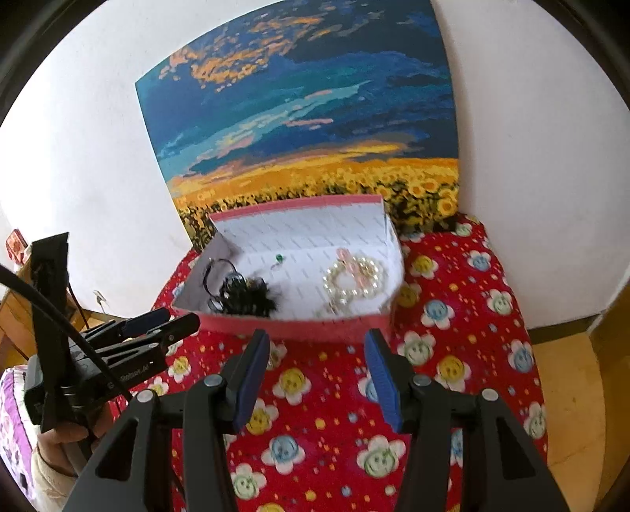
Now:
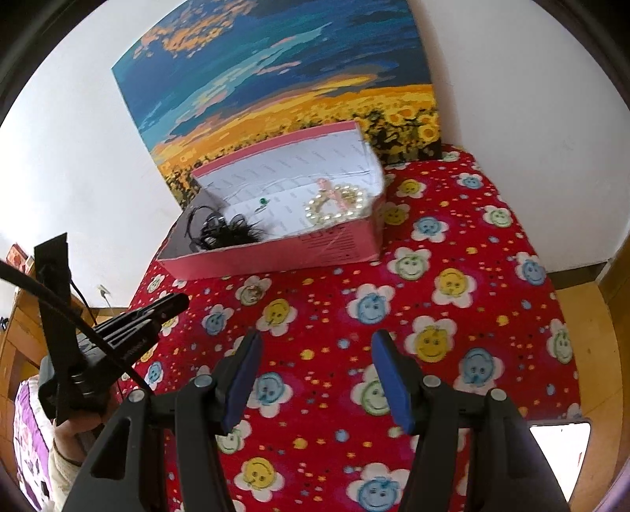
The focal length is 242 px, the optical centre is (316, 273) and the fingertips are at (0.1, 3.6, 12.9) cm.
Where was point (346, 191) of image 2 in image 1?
[363, 264]
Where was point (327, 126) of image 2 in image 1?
[353, 195]
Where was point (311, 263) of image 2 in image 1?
[327, 340]
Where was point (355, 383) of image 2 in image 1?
[360, 450]
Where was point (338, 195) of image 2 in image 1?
[356, 269]
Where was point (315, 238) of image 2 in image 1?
[335, 323]
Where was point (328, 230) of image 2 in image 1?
[348, 320]
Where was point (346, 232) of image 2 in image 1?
[365, 323]
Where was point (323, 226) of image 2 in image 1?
[342, 311]
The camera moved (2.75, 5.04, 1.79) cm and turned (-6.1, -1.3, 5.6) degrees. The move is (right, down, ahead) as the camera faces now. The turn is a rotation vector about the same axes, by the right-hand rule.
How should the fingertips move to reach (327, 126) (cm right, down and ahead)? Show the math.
In image 1: (353, 195)
Lens distortion: too large to triangulate
Depth ~ 25.6 cm
Right of the camera ~ 1.4 cm
Down from the camera ~ -18.0 cm
From the fingertips = (right, down, depth) - fingertips = (1.4, -18.0, 25.6) - (0.1, 3.6, 12.9) = (1.3, -21.6, 12.7) cm
If I closed now, would that point be between the fingertips? no
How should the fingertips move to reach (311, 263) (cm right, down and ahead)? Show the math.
In image 1: (327, 340)
Lens distortion: small
Without the rotation = (327, 340) rotated by (6.1, 1.3, -5.6) degrees = (337, 311)
Parallax in y = 311 - 263 = 48 px
Pixels from centre = 311 - 273 = 38 px
Depth = (focal length * move down - pixels from centre * move ahead) / parallax = (242 * 5.04 - 38 * 1.79) / 48 = (1219.68 - 68.02) / 48 = 1151.66 / 48 = 24.0 cm
Right of the camera = (x - centre x) * depth / focal length = (311 - 316) * 24.0 / 242 = -0.5 cm
Down from the camera = (y - centre y) * depth / focal length = (263 - 273) * 24.0 / 242 = -1.0 cm
From the fingertips = (right, down, depth) - fingertips = (-0.5, -1.0, 24.0) - (0.1, 3.6, 12.9) = (-0.6, -4.6, 11.1) cm
If I closed now, would that point be between the fingertips? no
